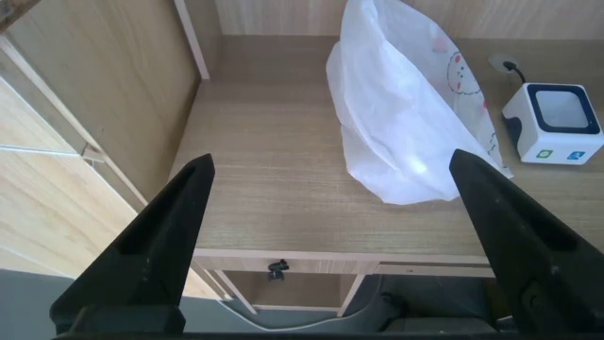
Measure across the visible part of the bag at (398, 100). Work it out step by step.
Actual size ~ 22.7 cm
Edges: (339, 121), (472, 74)
Size in the image = sqrt((472 - 339)**2 + (121 - 74)**2) = 141 px
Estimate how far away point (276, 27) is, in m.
0.65
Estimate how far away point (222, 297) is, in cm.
97.3
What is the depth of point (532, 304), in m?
0.08
